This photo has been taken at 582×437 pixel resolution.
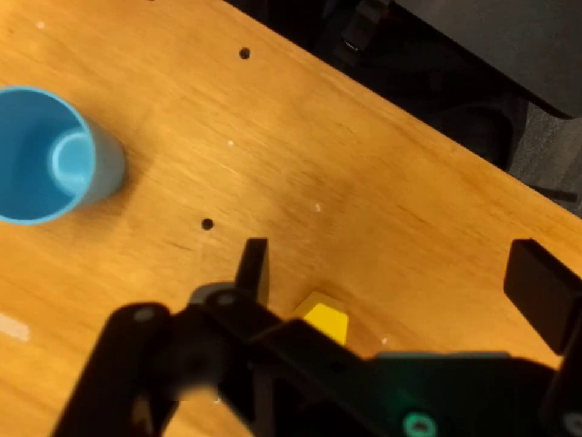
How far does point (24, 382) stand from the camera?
1.147ft

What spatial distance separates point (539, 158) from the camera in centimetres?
102.5

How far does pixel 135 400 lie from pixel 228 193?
10.64 inches

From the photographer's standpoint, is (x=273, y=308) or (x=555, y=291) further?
(x=273, y=308)

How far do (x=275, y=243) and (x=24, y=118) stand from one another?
0.606ft

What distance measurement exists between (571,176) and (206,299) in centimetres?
115.0

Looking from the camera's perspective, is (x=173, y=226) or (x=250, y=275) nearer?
(x=250, y=275)

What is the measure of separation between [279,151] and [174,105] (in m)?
0.087

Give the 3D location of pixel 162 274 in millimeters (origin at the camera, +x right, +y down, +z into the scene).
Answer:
(-98, 43, 347)

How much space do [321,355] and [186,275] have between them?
274mm

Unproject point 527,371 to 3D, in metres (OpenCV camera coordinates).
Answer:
(0.050, 0.032, 0.091)

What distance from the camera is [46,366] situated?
1.145 feet

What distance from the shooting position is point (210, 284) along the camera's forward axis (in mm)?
340

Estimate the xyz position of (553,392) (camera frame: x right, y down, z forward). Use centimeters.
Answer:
(4.5, 3.0, 7.4)

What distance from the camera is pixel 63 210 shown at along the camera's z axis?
0.268m

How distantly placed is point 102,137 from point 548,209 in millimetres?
331

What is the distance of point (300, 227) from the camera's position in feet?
1.129

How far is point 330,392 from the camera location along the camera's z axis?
77 millimetres

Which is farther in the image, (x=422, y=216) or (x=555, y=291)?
(x=422, y=216)

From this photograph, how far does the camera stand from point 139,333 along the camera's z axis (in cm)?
10.0

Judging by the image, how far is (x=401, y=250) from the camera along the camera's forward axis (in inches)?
13.55
